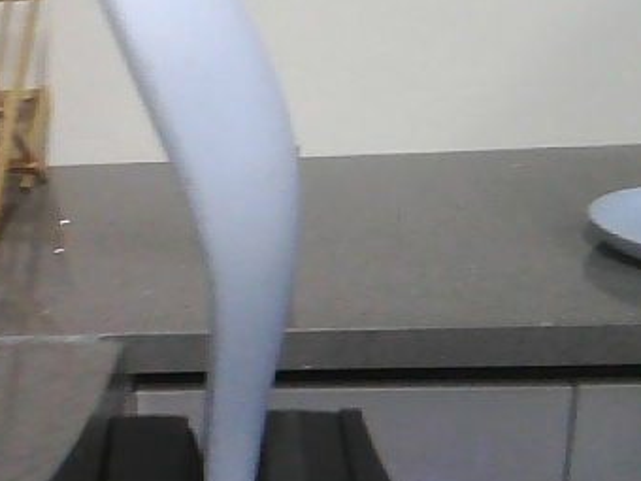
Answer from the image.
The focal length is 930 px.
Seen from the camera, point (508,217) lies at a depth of 1.1m.
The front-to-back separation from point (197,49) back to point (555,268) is 0.9m.
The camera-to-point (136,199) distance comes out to 1.2m.
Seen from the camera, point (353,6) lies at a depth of 1.3m.
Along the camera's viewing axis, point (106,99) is 1.4m out.
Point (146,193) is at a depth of 1.2m.
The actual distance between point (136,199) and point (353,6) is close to 0.4m.
